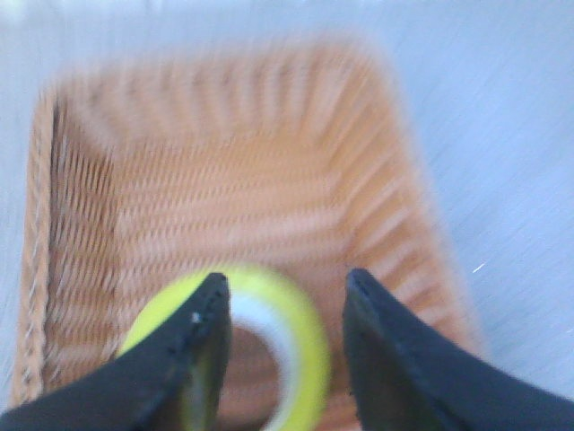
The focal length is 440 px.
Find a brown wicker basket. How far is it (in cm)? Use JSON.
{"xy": [265, 157], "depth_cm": 35.1}
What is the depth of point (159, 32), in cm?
41.3
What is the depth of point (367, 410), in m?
0.10
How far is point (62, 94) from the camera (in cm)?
29.8
